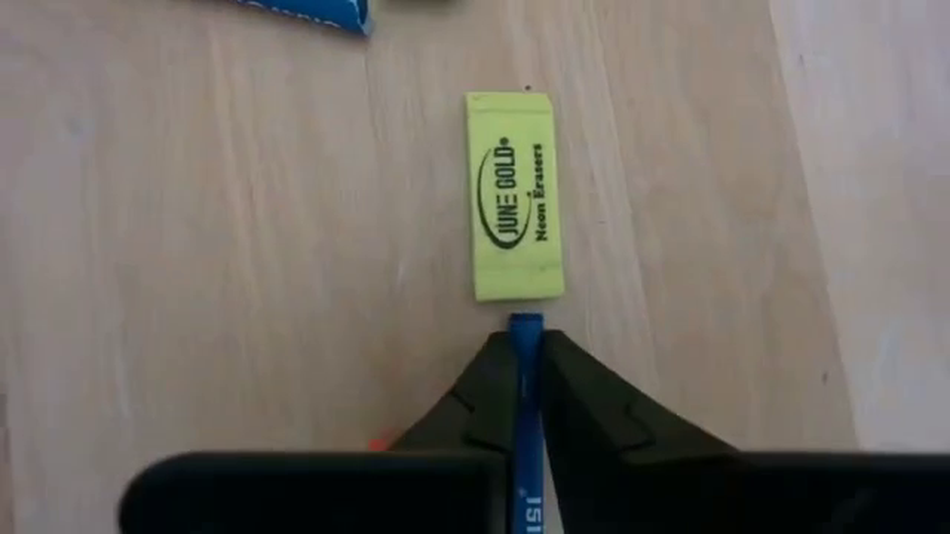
What width must the gripper clear to close on the yellow eraser in inches? Format: JSON
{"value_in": 0.7}
how long the yellow eraser in real life
(Unit: inches) Format: JSON
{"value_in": 1.6}
Estimate the camera's range to the blue pen at <526, 325>. (Unit: inches) Format: JSON
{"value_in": 3.6}
What's the depth of the yellow eraser in this frame in inches? Format: JSON
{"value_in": 3.7}
